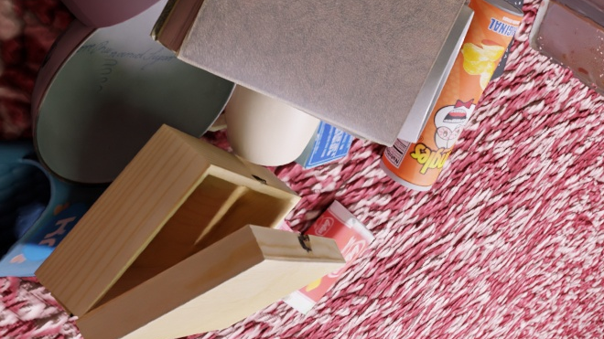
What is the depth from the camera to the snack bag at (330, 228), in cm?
88.2
